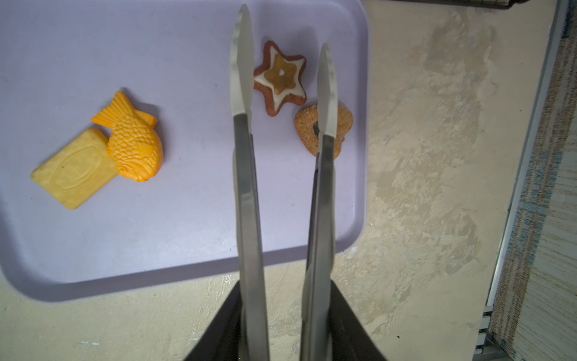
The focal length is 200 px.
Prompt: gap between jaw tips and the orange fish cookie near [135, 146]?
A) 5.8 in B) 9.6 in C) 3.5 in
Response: A)

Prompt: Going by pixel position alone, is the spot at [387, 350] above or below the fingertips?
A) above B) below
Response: B)

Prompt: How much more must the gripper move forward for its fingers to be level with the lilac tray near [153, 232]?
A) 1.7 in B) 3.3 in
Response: B)

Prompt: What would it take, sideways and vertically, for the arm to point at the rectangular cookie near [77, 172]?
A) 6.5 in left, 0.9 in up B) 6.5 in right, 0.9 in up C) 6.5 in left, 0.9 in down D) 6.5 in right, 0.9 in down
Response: A)

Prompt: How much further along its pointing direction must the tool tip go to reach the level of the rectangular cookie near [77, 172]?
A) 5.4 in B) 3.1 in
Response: B)

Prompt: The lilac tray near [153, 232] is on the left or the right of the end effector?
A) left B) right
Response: A)

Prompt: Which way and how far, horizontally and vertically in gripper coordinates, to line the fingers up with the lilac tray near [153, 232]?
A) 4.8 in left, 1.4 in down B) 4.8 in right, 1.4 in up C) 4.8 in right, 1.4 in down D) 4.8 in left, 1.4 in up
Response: A)

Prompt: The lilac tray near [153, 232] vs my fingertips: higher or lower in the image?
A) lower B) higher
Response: B)

